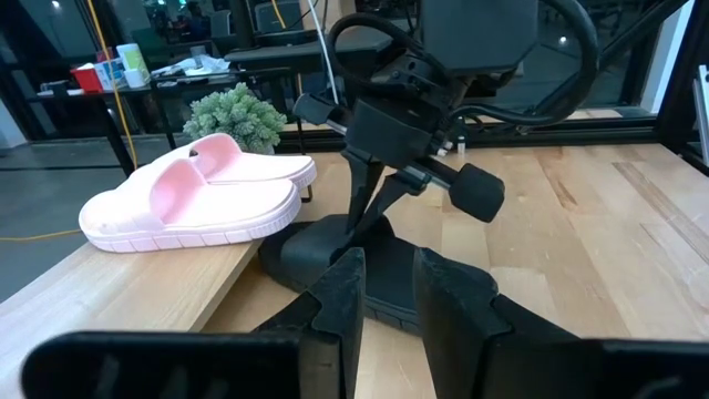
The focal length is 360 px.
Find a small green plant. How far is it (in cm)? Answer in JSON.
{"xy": [229, 112], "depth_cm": 52.2}
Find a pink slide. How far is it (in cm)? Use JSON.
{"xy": [166, 212], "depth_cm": 37.1}
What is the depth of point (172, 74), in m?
2.078
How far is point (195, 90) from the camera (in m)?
1.926
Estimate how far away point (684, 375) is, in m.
0.035
